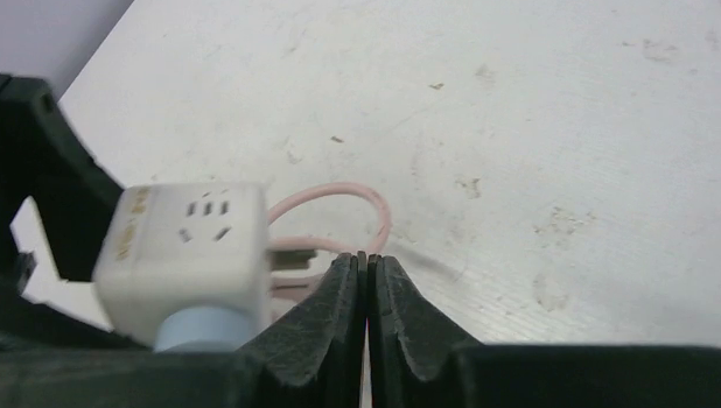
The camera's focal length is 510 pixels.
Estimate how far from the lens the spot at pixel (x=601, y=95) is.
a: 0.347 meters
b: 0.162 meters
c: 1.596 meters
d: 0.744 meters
a
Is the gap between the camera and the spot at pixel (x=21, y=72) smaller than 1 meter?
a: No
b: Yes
b
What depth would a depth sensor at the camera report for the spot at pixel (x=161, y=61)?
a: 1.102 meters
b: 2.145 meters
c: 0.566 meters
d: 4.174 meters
c
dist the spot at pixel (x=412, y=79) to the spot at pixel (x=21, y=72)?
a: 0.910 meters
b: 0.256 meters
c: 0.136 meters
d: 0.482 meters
d
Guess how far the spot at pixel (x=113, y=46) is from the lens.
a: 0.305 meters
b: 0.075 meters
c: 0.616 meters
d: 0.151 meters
c
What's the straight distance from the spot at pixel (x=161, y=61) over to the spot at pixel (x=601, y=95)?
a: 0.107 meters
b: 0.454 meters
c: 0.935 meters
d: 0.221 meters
b
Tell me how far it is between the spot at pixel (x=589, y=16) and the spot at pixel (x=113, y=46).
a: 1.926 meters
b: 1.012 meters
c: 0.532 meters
c
